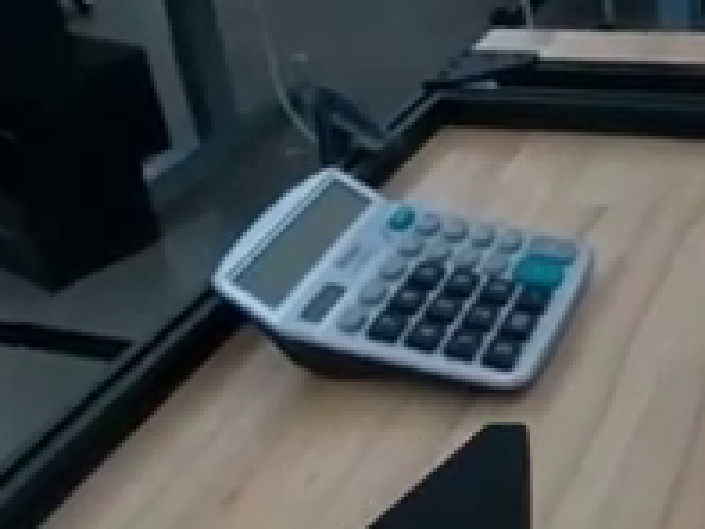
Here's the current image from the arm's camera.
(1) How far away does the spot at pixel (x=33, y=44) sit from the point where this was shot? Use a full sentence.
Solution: The spot at pixel (x=33, y=44) sits 7.4 feet from the camera.
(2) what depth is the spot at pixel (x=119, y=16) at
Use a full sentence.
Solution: The photo places the spot at pixel (x=119, y=16) at a depth of 12.1 feet.
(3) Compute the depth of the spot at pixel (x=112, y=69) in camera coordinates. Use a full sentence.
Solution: The photo places the spot at pixel (x=112, y=69) at a depth of 7.7 feet.
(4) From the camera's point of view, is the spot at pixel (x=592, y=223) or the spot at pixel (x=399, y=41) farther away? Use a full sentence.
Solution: Seen from the camera, of the spot at pixel (x=399, y=41) and the spot at pixel (x=592, y=223) the further one is the spot at pixel (x=399, y=41).
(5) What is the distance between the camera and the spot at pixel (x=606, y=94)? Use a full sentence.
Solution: In camera coordinates, the spot at pixel (x=606, y=94) has a depth of 2.3 feet.
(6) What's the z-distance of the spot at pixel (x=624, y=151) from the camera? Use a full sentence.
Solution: Relative to the camera, the spot at pixel (x=624, y=151) sits at a depth of 2.1 feet.
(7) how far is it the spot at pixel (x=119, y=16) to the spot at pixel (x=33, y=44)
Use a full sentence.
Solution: The estimated distance from the spot at pixel (x=33, y=44) to the spot at pixel (x=119, y=16) is 4.8 feet.
